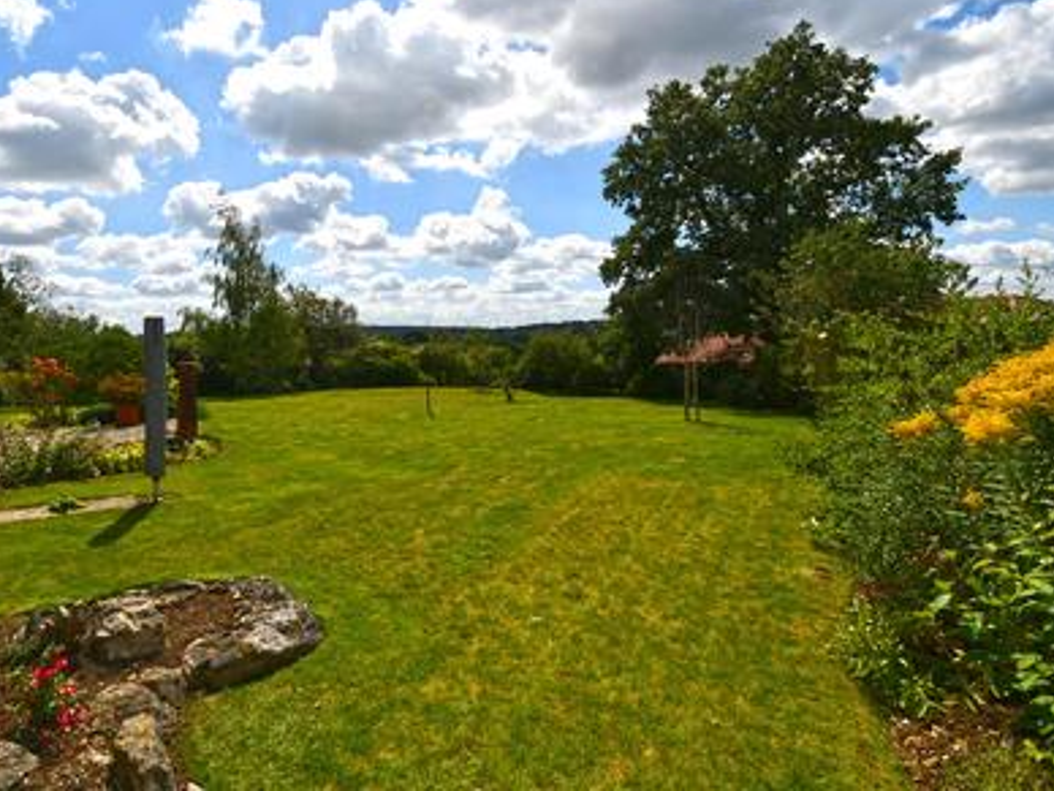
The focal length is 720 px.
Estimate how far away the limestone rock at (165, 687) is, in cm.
398.0
